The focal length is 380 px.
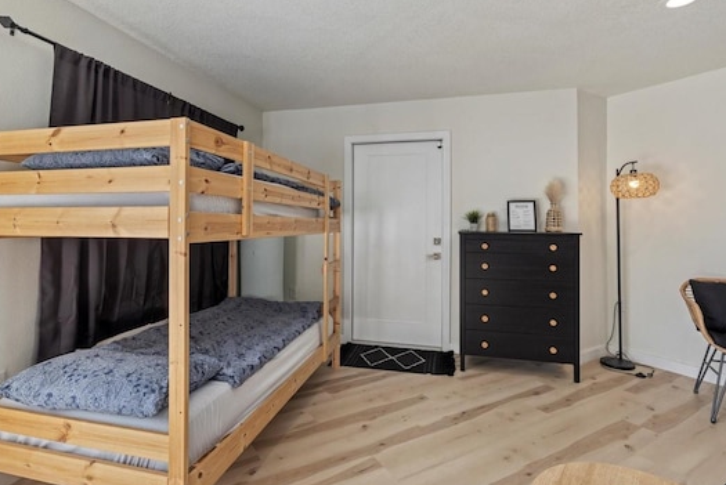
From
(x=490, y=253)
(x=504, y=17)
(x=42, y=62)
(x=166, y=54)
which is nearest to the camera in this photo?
(x=42, y=62)

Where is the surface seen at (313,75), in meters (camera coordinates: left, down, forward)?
(0.39, -1.30, 2.91)

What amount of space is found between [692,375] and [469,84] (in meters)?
2.87

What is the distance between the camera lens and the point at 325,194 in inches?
113

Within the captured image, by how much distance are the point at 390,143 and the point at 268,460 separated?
282 centimetres

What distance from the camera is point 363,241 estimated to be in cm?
382

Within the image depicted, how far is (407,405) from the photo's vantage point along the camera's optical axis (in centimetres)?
258

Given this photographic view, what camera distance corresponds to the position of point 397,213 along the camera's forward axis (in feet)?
12.3

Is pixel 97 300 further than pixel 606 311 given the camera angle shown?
No

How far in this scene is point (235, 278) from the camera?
3363mm

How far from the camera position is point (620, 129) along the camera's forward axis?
3.47m

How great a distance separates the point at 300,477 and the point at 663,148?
3.61 m

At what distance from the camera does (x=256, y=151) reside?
66.5 inches

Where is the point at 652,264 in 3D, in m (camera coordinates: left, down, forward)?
(-2.42, 0.18, 3.36)

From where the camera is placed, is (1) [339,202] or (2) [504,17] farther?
(1) [339,202]

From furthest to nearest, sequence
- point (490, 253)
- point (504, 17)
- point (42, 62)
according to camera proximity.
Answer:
point (490, 253), point (504, 17), point (42, 62)

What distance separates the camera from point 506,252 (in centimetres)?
305

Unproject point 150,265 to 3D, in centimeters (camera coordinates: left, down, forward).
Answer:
(139, 15, 243)

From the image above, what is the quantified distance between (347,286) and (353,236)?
1.64 feet

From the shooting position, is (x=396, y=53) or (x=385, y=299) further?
(x=385, y=299)

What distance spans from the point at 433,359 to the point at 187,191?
2725 millimetres

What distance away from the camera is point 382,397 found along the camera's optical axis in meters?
2.70

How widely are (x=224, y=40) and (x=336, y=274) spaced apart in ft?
6.39
